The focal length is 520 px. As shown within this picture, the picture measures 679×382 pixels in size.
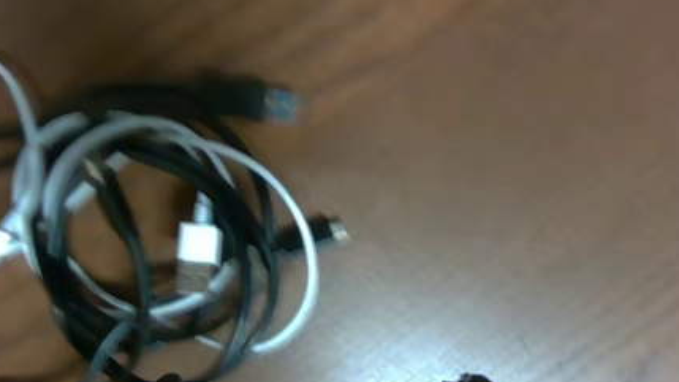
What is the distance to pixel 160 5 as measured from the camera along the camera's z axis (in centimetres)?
21.5

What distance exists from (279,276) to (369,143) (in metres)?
0.07

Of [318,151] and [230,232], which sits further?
[318,151]

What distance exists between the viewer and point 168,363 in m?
0.22

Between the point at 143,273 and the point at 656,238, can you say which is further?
the point at 656,238

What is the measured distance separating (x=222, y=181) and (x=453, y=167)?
0.326 feet

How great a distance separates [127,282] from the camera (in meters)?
0.21

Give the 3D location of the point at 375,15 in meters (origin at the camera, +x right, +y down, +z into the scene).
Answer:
(0.015, -0.074, 0.224)

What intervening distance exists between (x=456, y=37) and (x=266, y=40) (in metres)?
0.08

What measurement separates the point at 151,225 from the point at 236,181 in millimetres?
41

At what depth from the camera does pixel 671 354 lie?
0.24 metres

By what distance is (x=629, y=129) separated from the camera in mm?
235

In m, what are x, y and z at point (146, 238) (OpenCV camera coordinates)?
(-0.082, 0.020, 0.215)

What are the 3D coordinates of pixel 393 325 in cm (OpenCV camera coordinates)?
(2.4, 6.0, 22.6)

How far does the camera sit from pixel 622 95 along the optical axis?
23.4 cm

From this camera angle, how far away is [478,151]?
0.23m

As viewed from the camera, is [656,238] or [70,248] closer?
[70,248]

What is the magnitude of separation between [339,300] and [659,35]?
0.18m

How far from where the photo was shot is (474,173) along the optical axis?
22.8cm

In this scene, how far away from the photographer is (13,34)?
8.26 inches

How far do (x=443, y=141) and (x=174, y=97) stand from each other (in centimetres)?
11.6
